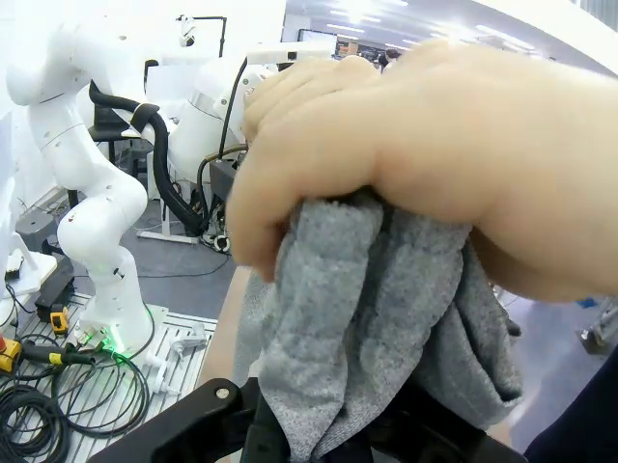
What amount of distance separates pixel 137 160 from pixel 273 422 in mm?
3365

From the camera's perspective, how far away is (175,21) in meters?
2.024

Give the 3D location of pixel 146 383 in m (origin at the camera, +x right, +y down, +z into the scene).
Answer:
(-0.364, 0.317, 0.678)

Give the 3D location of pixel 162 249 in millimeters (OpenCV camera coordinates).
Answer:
(-1071, 59, 2405)

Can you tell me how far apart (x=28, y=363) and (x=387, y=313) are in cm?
92.5

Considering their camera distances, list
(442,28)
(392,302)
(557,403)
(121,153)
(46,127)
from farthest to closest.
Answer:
(442,28) > (121,153) > (557,403) > (46,127) > (392,302)

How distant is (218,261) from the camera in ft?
7.802

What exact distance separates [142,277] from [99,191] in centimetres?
164.1

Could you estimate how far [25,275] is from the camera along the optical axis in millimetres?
772

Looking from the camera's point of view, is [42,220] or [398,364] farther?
[42,220]

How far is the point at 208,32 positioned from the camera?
6.642 feet

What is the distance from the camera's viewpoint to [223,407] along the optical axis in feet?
0.270

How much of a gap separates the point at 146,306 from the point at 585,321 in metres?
3.142

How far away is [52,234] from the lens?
5.748ft

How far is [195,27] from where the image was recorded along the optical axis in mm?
1996

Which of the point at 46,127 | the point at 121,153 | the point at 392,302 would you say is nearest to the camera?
the point at 392,302

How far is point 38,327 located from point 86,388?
0.268 m

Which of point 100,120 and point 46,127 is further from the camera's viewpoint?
point 100,120

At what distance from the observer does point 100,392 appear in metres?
0.625

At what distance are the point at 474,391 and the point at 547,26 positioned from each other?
4719 mm

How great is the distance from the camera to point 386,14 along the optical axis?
4.888m

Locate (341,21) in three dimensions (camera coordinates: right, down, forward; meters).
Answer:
(0.558, -3.893, 5.353)

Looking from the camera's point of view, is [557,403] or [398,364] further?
[557,403]
